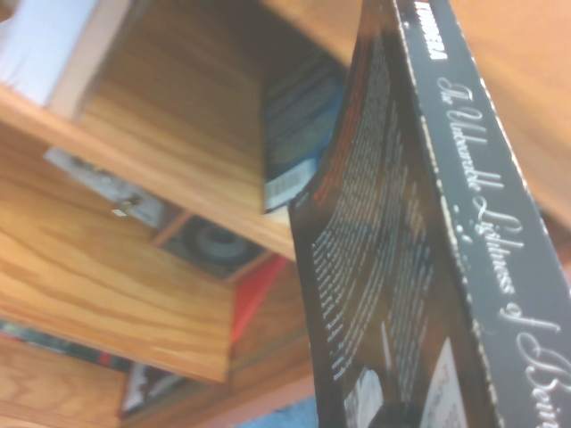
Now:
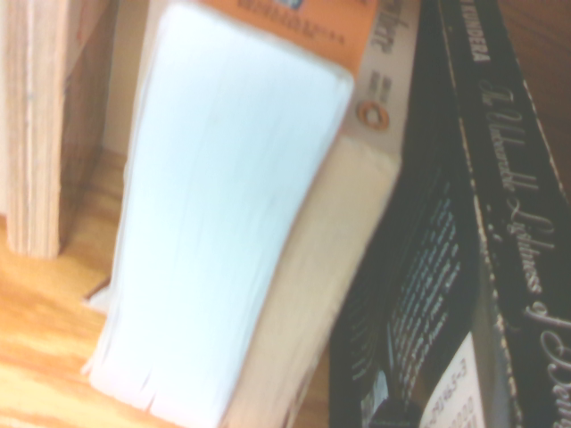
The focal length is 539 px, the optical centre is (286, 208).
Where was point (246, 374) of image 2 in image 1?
[65, 75]
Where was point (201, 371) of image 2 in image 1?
[45, 70]
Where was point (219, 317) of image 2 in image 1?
[58, 43]
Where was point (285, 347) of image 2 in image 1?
[83, 64]
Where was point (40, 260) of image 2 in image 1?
out of view
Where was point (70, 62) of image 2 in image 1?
out of view
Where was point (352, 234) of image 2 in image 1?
[111, 17]
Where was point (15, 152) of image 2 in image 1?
out of view
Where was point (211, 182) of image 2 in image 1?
out of view
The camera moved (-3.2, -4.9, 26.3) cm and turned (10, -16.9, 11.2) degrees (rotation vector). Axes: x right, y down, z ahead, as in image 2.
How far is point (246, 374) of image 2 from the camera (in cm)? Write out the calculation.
In image 1: (65, 75)
Lens distortion: small
With the camera's turn undone = (65, 75) rotated by (-10, 16.9, -11.2) degrees = (227, 204)
Parallax in y = 204 - 374 = -170 px
Pixels from centre = 204 - 208 = -4 px
Depth = (focal length × move down - pixels from centre × move ahead) / parallax = (539 × (-4.9) - (-4) × 26.3) / (-170) = (-2641.1 - (-105.2)) / (-170) = -2535.9 / (-170) = 14.9 cm
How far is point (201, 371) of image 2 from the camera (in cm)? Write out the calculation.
In image 1: (45, 70)
Lens distortion: small
With the camera's turn undone = (45, 70) rotated by (-10, 16.9, -11.2) degrees = (210, 204)
Parallax in y = 204 - 371 = -167 px
Pixels from centre = 204 - 208 = -4 px
Depth = (focal length × move down - pixels from centre × move ahead) / parallax = (539 × (-4.9) - (-4) × 26.3) / (-167) = (-2641.1 - (-105.2)) / (-167) = -2535.9 / (-167) = 15.2 cm
